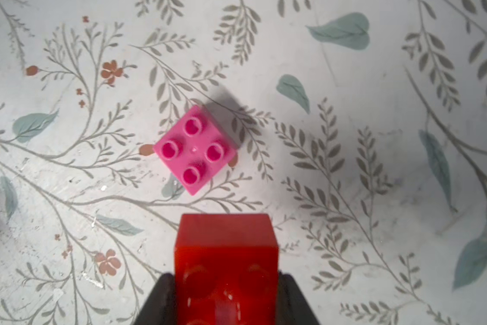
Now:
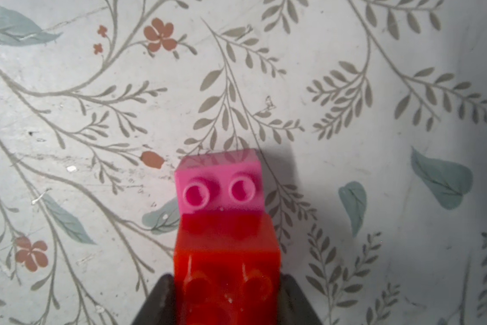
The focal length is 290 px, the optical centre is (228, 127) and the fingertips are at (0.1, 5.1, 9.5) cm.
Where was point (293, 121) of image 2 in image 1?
[217, 65]
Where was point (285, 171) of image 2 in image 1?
[232, 101]
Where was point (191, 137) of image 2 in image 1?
[162, 119]
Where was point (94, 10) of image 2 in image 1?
[69, 83]
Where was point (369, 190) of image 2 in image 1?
[297, 75]
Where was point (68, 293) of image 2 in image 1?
[144, 277]
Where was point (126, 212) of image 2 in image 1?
[150, 195]
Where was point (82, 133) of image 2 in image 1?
[99, 161]
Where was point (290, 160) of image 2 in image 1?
[231, 92]
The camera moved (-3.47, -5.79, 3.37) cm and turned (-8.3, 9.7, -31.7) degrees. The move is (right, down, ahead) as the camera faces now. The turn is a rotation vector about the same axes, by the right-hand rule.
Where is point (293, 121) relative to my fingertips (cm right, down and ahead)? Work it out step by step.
In image 1: (217, 65)
Lens distortion: small
Corrected for the turn = (217, 65) rotated by (8.3, -9.7, 31.7) degrees = (216, 11)
Parallax in y = 11 - 121 = -110 px
Pixels from centre = 11 - 127 = -116 px
Depth = (focal length * move down - pixels from centre * move ahead) / parallax = (290 * (-5.79) - (-116) * 3.37) / (-110) = (-1679.1 - (-390.92)) / (-110) = -1288.18 / (-110) = 11.7 cm
Right of the camera = (x - centre x) * depth / focal length = (293 - 228) * 11.7 / 290 = 2.6 cm
Down from the camera = (y - centre y) * depth / focal length = (121 - 127) * 11.7 / 290 = -0.2 cm
From the fingertips = (right, down, depth) - fingertips = (2.6, -0.2, 11.7) - (0.1, 5.1, 9.5) = (2.5, -5.3, 2.2) cm
Would closing now pinch that exact spot? no
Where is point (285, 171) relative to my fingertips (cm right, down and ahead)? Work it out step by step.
In image 1: (232, 101)
Lens distortion: small
Corrected for the turn = (232, 101) rotated by (8.3, -9.7, 31.7) degrees = (210, 52)
Parallax in y = 52 - 171 = -119 px
Pixels from centre = 52 - 127 = -75 px
Depth = (focal length * move down - pixels from centre * move ahead) / parallax = (290 * (-5.79) - (-75) * 3.37) / (-119) = (-1679.1 - (-252.75)) / (-119) = -1426.35 / (-119) = 12.0 cm
Right of the camera = (x - centre x) * depth / focal length = (285 - 228) * 12.0 / 290 = 2.4 cm
Down from the camera = (y - centre y) * depth / focal length = (171 - 127) * 12.0 / 290 = 1.8 cm
From the fingertips = (right, down, depth) - fingertips = (2.4, 1.8, 12.0) - (0.1, 5.1, 9.5) = (2.3, -3.3, 2.5) cm
Would closing now pinch that exact spot? no
